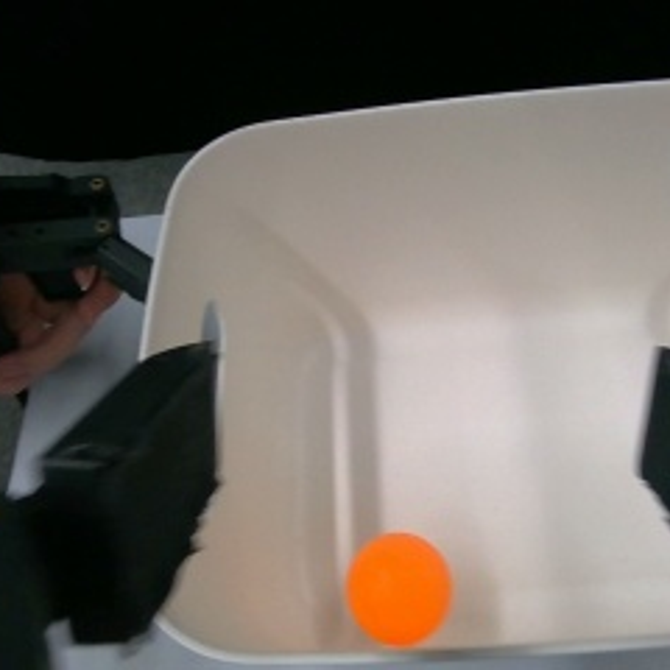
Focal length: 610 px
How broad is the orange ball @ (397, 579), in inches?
1.7 inches
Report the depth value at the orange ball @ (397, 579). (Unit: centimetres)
25.2 centimetres
